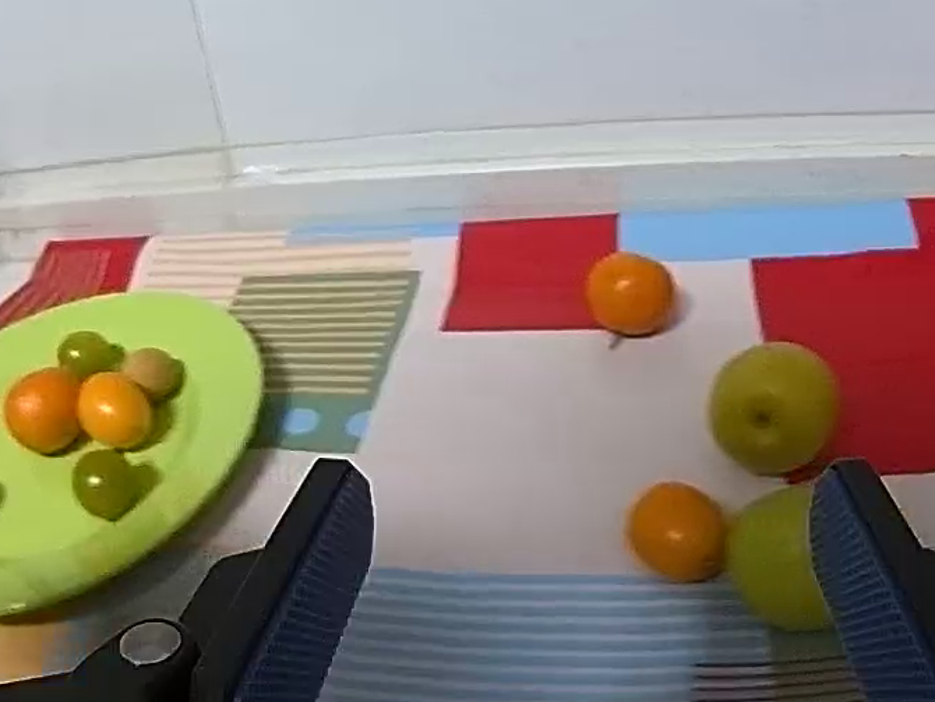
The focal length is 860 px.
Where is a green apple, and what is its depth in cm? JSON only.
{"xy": [775, 404], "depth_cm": 29.8}
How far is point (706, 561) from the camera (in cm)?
26.6
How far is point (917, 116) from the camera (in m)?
0.460
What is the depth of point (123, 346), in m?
0.401
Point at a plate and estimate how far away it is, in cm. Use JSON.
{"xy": [38, 549], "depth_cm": 28.5}
